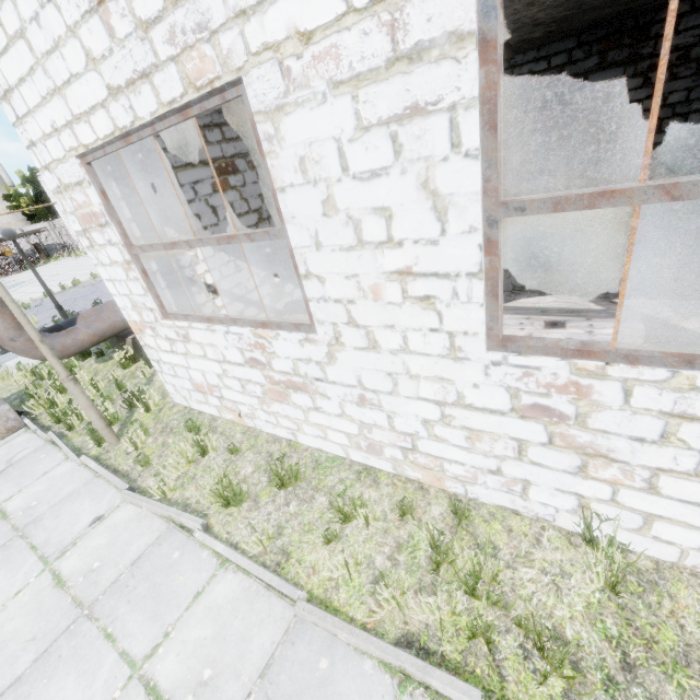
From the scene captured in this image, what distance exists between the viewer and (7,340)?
22.0 feet

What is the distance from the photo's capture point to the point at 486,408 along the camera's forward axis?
2902mm

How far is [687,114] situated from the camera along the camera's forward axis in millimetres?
7613

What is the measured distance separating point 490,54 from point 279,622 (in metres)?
4.23

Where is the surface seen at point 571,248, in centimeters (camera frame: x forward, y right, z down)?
(777, 492, -225)

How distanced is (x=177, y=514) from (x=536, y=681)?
368cm

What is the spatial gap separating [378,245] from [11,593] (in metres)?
5.32

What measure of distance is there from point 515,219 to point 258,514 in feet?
34.2

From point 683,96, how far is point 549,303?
7.43 m

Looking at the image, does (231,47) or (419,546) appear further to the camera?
(419,546)

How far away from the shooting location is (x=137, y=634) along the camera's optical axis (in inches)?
124

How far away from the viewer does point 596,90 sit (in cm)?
812

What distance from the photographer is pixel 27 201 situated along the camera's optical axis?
40.5 m

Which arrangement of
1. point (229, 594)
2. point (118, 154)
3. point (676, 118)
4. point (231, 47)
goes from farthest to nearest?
point (676, 118), point (118, 154), point (229, 594), point (231, 47)

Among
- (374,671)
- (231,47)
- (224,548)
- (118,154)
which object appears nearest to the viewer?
(231,47)

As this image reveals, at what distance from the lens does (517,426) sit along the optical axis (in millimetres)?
2832

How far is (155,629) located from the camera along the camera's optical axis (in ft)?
10.4

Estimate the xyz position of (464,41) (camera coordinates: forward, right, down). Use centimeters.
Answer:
(177, 58, -156)

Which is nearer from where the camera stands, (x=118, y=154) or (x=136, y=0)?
(x=136, y=0)

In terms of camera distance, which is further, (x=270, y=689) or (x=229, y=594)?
(x=229, y=594)

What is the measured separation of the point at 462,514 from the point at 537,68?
1038 cm

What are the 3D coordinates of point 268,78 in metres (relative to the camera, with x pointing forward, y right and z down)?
(2.39, -0.56, -1.85)

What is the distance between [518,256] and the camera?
806 centimetres
